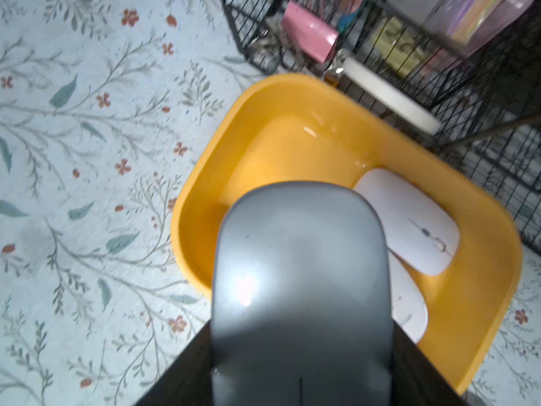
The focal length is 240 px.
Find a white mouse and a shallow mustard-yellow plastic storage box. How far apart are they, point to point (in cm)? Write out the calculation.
White mouse: pixel (422, 234), depth ≈ 22.3 cm
Shallow mustard-yellow plastic storage box: pixel (294, 130), depth ≈ 24.2 cm
Offset across the image ≈ 15.0 cm
Depth offset = 24.2 - 22.3 = 1.9 cm
Distance = sqrt(offset across the image^2 + depth offset^2) = sqrt(15.0^2 + 1.9^2) = 15.1 cm
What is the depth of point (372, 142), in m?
0.205
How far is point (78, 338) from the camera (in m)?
0.223
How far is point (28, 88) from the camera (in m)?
0.227
